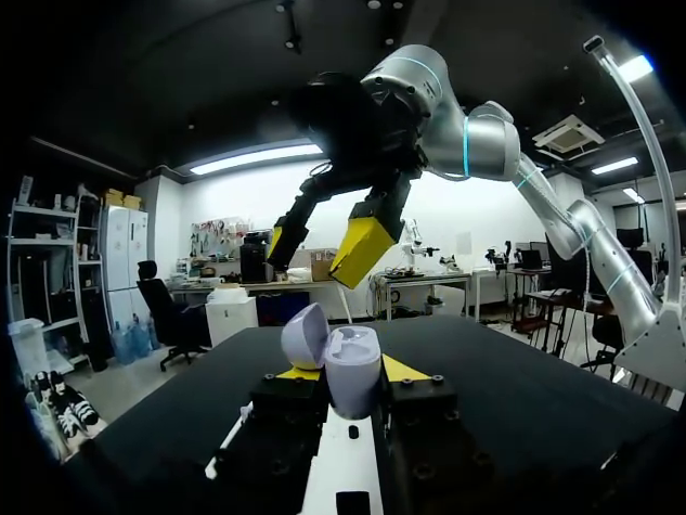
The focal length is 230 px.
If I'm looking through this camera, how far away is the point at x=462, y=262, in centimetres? Roughly 245 cm
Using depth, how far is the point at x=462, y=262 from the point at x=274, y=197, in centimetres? Roughly 268 cm
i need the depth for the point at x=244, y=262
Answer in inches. Roughly 103 in
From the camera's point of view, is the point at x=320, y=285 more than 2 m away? Yes
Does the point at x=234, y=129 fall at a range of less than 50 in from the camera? No
